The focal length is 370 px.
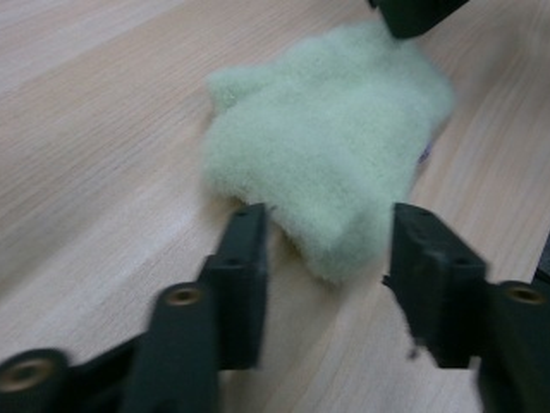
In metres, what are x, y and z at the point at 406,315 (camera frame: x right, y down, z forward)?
(0.031, 0.026, 0.086)

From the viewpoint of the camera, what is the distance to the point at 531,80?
0.197m

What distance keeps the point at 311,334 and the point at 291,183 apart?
0.153ft

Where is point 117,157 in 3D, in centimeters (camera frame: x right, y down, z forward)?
(-5.4, -1.7, 13.2)

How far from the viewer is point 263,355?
10.9 cm

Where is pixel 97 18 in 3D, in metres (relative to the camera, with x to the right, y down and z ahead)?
(-0.074, -0.079, 0.161)

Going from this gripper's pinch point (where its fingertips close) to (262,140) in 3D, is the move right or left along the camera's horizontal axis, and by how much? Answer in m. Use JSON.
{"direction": "left", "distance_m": 0.021}

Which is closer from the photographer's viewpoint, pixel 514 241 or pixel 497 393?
pixel 497 393

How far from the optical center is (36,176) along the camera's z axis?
0.406 feet

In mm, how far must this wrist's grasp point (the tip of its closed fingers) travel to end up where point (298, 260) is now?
19

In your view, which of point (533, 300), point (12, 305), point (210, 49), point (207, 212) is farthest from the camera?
point (210, 49)

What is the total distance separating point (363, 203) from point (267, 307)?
43mm

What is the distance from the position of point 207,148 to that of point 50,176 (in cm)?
5.1

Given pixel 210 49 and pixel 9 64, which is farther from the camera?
pixel 210 49

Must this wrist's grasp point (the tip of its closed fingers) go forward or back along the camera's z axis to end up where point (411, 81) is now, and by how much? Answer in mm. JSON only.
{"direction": "forward", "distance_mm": 37}

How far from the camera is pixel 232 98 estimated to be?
133mm

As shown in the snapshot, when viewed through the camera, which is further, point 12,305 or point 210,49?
point 210,49

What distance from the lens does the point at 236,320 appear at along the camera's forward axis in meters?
0.073

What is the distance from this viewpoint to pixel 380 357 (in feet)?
0.374

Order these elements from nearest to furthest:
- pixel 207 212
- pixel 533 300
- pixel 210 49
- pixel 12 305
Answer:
pixel 533 300 → pixel 12 305 → pixel 207 212 → pixel 210 49

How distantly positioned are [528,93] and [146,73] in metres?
0.191

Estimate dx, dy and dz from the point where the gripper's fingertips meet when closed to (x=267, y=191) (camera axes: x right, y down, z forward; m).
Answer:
(-0.020, -0.012, 0.000)

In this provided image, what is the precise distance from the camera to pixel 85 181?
0.412 feet

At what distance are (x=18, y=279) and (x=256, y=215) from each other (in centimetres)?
7.2

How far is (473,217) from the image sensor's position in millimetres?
146

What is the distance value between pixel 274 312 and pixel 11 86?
0.122 m

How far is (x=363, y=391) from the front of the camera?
4.27 inches
